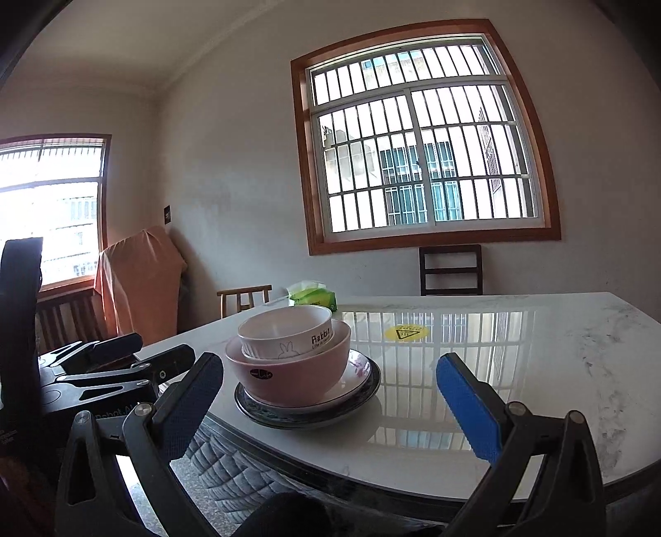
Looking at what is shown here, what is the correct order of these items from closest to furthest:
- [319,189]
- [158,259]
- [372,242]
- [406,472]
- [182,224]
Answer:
[406,472] < [372,242] < [319,189] < [158,259] < [182,224]

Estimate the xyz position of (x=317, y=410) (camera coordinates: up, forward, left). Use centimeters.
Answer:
(-13.5, 24.0, 1.2)

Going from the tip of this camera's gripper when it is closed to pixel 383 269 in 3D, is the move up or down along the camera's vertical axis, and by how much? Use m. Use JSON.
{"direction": "up", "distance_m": 0.099}

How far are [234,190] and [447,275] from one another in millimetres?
1682

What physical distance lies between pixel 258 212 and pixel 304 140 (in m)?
0.629

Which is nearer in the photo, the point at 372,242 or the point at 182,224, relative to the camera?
the point at 372,242

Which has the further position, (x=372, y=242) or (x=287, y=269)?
(x=287, y=269)

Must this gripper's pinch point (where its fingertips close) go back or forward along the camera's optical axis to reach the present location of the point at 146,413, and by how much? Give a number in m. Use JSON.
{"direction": "back", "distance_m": 0.069}

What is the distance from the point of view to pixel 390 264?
55.52 inches

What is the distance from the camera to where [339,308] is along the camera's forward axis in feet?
2.565

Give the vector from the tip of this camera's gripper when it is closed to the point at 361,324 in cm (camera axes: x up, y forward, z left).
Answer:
(-7.1, 49.3, -7.7)

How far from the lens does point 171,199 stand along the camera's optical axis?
2.342 meters

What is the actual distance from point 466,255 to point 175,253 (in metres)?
2.464

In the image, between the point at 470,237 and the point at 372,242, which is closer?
the point at 470,237

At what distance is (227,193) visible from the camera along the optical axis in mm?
1911

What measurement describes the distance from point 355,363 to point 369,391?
2.87 inches

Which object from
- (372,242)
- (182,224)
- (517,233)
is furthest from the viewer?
(182,224)

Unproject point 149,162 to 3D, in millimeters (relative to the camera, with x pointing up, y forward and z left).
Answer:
(1554, 2447, 2368)

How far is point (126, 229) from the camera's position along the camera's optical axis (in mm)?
2254

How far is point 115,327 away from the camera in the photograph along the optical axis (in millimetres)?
1748

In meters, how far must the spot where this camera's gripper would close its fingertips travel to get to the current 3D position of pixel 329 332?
0.144

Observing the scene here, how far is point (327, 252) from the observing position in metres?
1.580

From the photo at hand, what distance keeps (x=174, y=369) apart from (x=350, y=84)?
2.020m

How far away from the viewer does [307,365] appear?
9.13 inches

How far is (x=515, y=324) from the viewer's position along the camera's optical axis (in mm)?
440

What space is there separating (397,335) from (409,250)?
0.925 m

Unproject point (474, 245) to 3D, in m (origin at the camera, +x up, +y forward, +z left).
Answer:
(0.179, 1.164, -0.752)
